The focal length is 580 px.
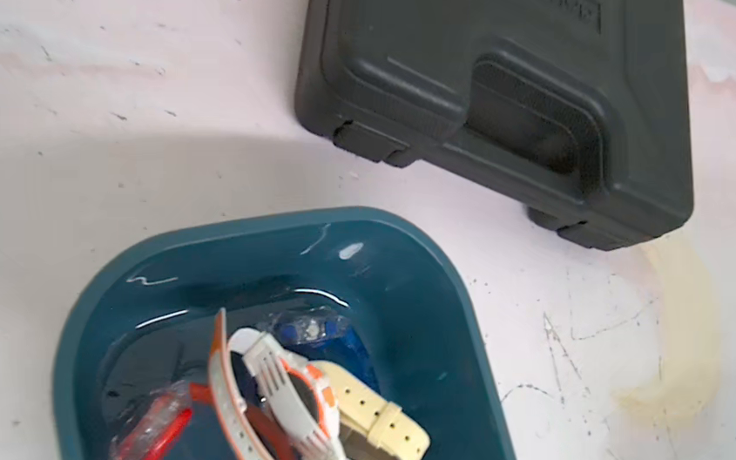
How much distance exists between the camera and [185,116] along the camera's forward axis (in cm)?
28.0

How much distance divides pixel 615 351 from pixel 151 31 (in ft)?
1.056

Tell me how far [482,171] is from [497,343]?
92 mm

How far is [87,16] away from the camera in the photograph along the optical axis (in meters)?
0.271

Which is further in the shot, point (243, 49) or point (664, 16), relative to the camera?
point (664, 16)

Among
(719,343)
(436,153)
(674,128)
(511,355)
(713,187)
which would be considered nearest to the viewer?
(436,153)

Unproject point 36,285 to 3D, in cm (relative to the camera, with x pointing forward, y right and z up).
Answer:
(22.5, -13.4, -2.1)

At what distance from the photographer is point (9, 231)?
226 millimetres

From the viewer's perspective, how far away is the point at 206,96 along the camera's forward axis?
0.950 ft

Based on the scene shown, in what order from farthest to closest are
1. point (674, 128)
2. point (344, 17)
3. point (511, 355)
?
point (674, 128)
point (511, 355)
point (344, 17)

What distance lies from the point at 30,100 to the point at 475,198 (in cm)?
23.7

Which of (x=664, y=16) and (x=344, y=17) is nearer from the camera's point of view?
(x=344, y=17)

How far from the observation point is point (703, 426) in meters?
0.407

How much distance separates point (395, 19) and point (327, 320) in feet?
0.424

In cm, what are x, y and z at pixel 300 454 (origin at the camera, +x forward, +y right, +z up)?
(21.2, -2.6, -8.0)

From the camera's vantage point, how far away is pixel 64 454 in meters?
0.157

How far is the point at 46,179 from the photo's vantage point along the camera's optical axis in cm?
23.9

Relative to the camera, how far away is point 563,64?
328 mm

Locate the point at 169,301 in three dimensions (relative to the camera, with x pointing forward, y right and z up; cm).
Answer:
(23.1, -8.1, -2.8)

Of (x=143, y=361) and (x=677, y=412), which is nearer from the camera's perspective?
(x=143, y=361)

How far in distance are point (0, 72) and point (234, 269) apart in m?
0.127

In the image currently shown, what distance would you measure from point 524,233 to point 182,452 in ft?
0.783

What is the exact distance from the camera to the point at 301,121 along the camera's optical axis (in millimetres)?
302
